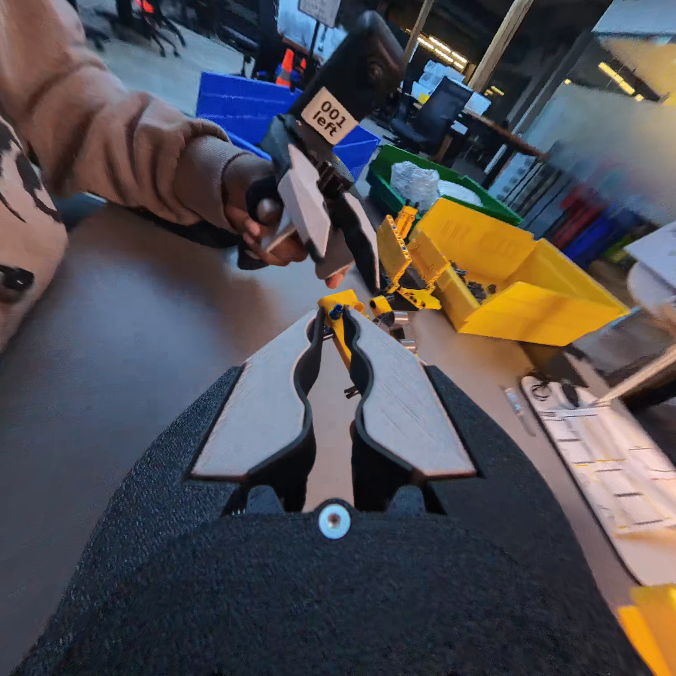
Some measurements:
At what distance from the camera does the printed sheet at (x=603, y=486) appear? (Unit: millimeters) Estimated at 295 mm.
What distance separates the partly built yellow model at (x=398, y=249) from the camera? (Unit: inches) About 12.9 in.
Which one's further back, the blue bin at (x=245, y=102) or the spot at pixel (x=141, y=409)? The blue bin at (x=245, y=102), by depth.
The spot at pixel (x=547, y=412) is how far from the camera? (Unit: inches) Approximately 13.8 in.
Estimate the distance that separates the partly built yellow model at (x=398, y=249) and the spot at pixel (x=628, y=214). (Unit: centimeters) Roughly 501.7 cm in a straight line.
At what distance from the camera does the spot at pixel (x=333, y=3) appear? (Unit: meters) It's roughly 1.588 m from the lens.
